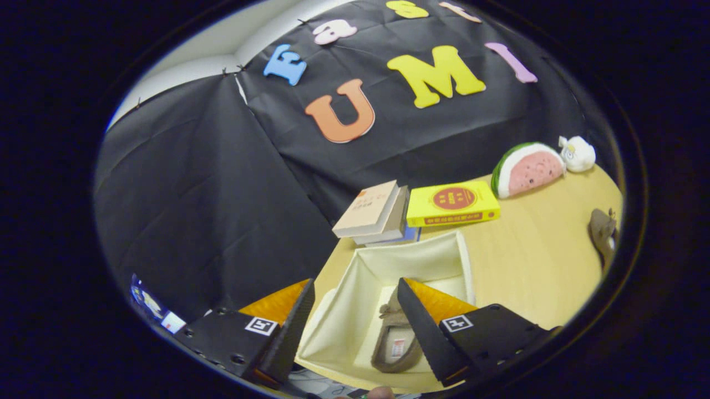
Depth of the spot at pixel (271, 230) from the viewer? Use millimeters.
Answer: 819
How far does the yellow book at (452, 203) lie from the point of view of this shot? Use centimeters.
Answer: 48.1
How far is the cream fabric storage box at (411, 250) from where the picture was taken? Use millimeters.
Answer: 292
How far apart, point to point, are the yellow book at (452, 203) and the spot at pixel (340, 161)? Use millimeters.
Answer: 603
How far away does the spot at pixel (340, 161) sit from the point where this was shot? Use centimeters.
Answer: 88.7
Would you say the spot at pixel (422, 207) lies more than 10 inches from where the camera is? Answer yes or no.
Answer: Yes
